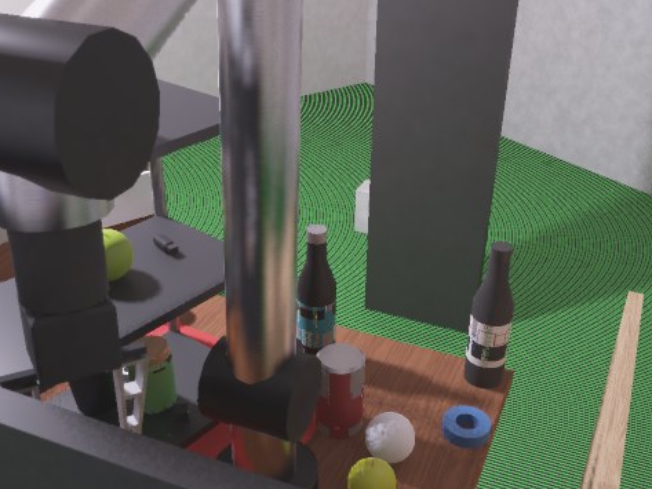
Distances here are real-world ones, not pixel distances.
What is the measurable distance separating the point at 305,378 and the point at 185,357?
0.38 metres

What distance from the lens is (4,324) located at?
894mm

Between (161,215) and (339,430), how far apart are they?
1.351ft

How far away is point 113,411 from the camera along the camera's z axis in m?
1.07

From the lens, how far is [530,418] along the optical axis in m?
2.31

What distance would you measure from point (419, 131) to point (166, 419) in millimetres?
1577

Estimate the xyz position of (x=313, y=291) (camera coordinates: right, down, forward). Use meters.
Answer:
(-0.018, 0.069, 1.118)

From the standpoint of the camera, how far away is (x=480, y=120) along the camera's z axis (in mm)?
2324

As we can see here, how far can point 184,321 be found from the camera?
1.29 metres

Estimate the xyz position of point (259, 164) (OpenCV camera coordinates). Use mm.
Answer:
(-63, -76, 730)

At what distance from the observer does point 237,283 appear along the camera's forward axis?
0.79 metres

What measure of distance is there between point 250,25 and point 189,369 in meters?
0.63

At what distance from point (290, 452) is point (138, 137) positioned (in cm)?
53.4

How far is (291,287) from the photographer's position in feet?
2.66

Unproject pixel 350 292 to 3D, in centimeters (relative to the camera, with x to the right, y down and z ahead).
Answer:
(9.6, 18.6, 292.0)

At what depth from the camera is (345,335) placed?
1263 millimetres

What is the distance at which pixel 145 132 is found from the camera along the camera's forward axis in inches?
19.52
